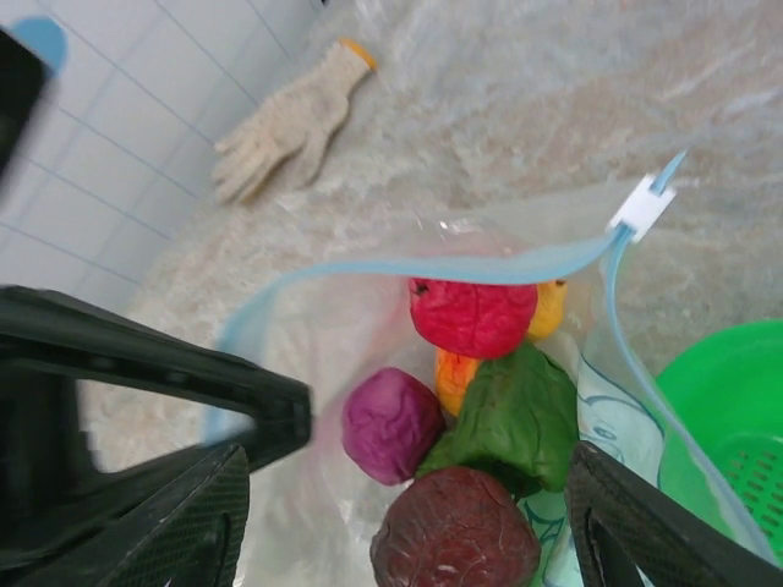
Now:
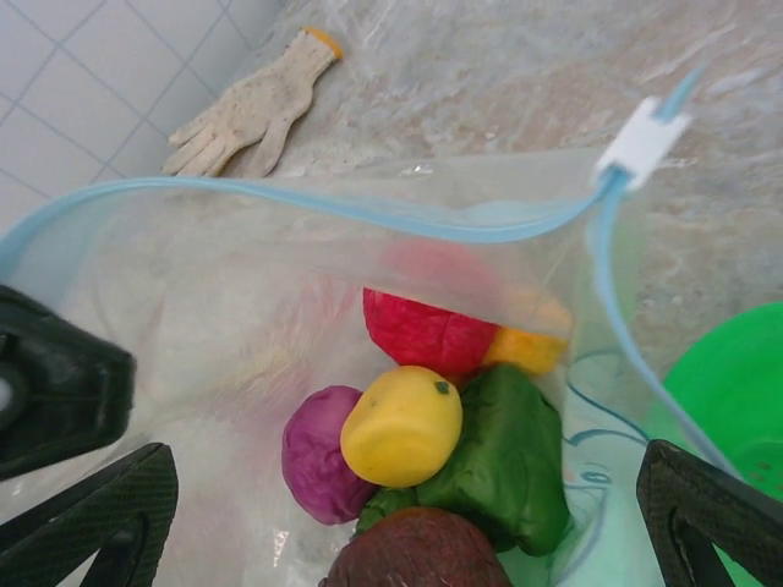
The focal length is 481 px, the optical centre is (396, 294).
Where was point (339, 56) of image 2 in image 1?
[373, 68]
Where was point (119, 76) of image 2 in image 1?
[169, 90]
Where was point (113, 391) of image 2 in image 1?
moved
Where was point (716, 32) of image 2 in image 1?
[736, 50]
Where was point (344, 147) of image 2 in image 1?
[379, 158]
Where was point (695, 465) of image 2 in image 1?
on the gripper
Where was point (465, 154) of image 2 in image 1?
[493, 168]
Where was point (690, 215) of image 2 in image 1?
[702, 233]
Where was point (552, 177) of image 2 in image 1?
[574, 193]
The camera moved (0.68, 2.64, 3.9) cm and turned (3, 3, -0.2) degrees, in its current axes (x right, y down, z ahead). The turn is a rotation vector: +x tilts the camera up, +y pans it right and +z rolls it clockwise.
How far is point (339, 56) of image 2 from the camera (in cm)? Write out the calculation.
Same point in image 1: (373, 68)
Lens distortion: small
Without the rotation = (373, 68) rotated by (-3, -3, 0.2) degrees = (349, 97)
Shift in y = 97 - 56 = 41 px
Pixels from centre = 97 - 294 = -197 px
Depth = (focal length × move down - pixels from centre × move ahead) / shift = (481 × 2.64 - (-197) × 3.9) / 41 = (1269.84 - (-768.3)) / 41 = 2038.14 / 41 = 49.7 cm
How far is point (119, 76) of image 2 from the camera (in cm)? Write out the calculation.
Same point in image 1: (169, 90)
Lens distortion: small
Without the rotation = (169, 90) rotated by (-3, -3, 0.2) degrees = (143, 113)
Shift in y = 113 - 76 = 37 px
Pixels from centre = 113 - 294 = -181 px
Depth = (focal length × move down - pixels from centre × move ahead) / shift = (481 × 2.64 - (-181) × 3.9) / 37 = (1269.84 - (-705.9)) / 37 = 1975.74 / 37 = 53.4 cm
